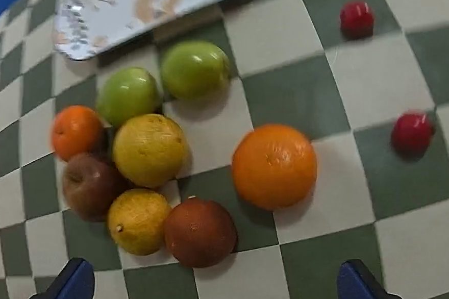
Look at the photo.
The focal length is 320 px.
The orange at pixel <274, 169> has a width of 6.0cm.
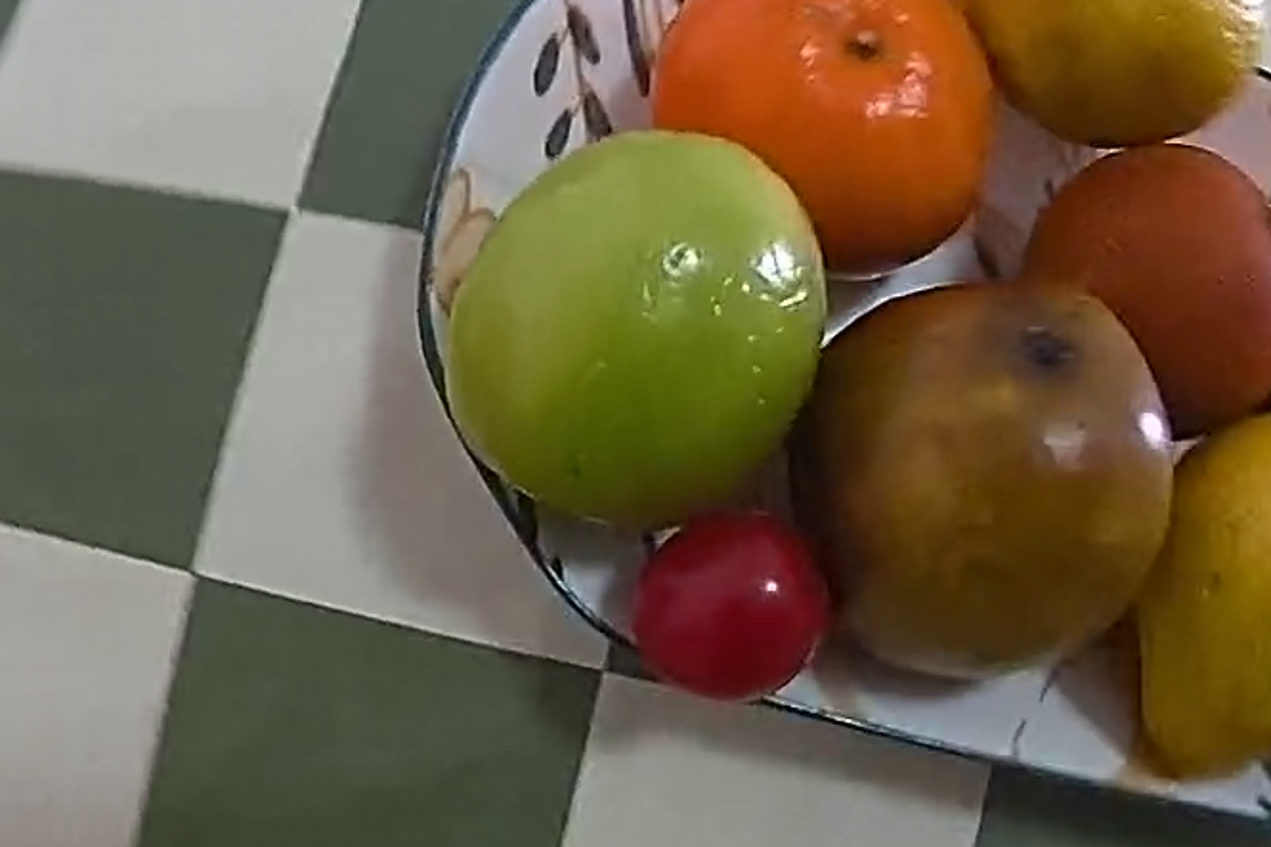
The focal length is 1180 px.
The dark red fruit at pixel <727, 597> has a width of 2.9cm.
